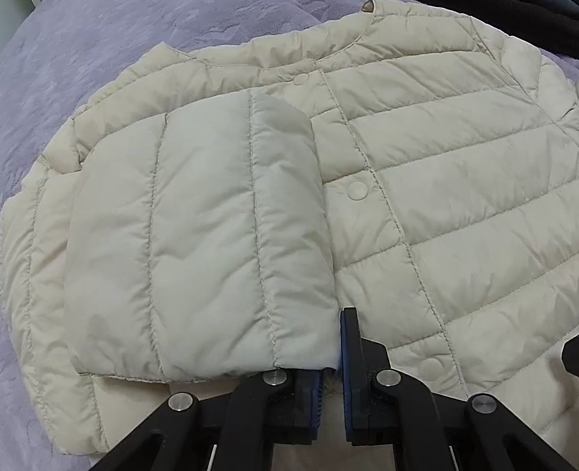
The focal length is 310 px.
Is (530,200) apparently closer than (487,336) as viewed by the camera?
No

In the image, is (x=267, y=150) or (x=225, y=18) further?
(x=225, y=18)

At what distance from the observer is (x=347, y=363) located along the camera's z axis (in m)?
0.08

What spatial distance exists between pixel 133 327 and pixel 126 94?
16.4 centimetres

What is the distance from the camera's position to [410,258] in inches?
5.10

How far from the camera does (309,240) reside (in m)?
0.11

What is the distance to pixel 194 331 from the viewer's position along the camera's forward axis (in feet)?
0.29

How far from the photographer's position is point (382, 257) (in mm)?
131

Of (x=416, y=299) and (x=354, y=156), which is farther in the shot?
(x=354, y=156)

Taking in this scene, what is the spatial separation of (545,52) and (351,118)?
0.30 meters

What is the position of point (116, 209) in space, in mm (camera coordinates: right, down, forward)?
(-71, -10, 110)

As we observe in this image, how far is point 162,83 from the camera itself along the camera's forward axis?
0.17m

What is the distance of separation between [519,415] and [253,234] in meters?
0.14

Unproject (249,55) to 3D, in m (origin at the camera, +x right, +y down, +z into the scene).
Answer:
(-0.032, -0.124, 0.185)

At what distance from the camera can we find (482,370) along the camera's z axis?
0.11 m

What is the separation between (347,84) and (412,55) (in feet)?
0.20

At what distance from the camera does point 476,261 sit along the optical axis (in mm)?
126
